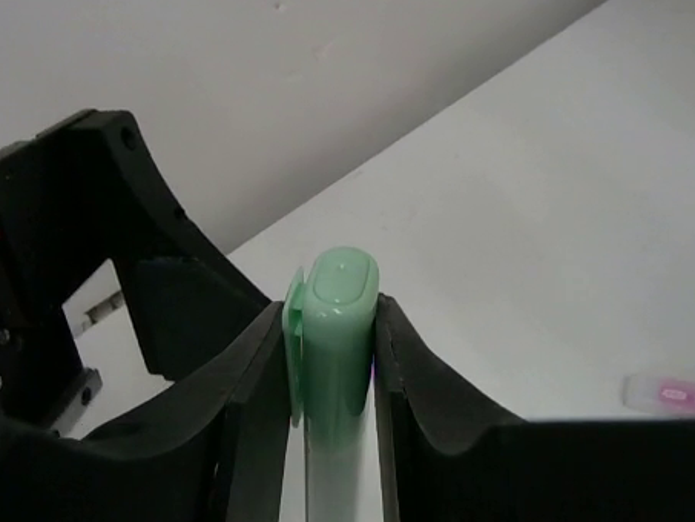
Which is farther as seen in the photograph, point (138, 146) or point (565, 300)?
point (565, 300)

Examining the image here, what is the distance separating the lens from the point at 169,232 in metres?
0.20

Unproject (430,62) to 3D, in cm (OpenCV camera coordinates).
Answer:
(8.4, -20.2, 60.6)

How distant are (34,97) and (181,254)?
38.4 centimetres

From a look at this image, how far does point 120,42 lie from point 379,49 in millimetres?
236

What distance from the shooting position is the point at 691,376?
388mm

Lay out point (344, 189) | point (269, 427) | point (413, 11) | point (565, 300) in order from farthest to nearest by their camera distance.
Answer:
point (344, 189)
point (413, 11)
point (565, 300)
point (269, 427)

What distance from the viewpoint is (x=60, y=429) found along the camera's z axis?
0.20m

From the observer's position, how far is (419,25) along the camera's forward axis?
57.4cm

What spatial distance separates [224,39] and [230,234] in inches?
8.68

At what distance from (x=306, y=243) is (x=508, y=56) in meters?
0.29

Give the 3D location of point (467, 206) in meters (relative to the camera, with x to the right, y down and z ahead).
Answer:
(0.105, -0.048, 0.533)

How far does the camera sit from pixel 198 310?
216mm

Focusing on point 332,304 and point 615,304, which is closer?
point 332,304

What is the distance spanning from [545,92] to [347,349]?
0.51m

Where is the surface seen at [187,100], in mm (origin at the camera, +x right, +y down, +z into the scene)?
(-145, -146, 547)

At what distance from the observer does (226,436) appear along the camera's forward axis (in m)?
0.08

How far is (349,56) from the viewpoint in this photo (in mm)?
571

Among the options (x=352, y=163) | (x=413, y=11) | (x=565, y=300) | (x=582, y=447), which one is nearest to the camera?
(x=582, y=447)

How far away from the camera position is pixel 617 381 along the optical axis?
0.41 m

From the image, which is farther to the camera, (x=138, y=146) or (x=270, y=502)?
(x=138, y=146)

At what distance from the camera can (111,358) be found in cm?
63.0

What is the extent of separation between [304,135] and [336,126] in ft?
0.11
